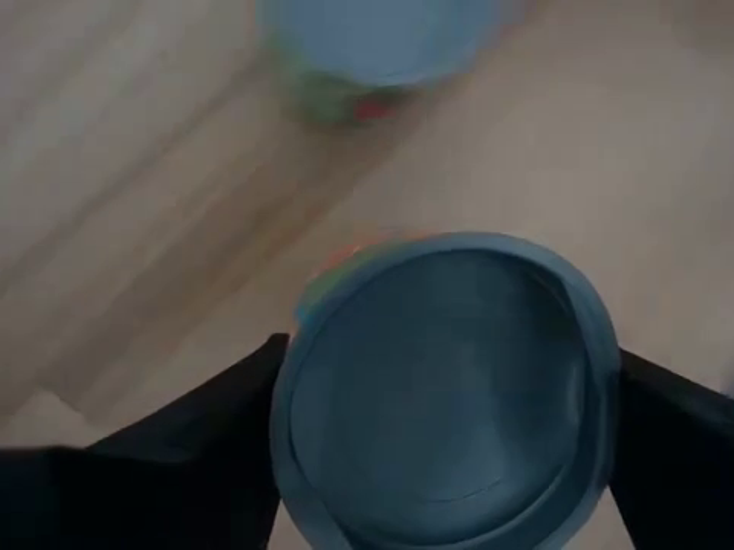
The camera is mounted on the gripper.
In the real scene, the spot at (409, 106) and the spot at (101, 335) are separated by 14 cm, point to point.
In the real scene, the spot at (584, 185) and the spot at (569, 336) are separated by 13 cm, point to point.
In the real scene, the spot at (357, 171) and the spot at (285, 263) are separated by 4 cm, point to point.
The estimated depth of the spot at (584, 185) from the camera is 20 cm.
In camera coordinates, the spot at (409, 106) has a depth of 19 cm.
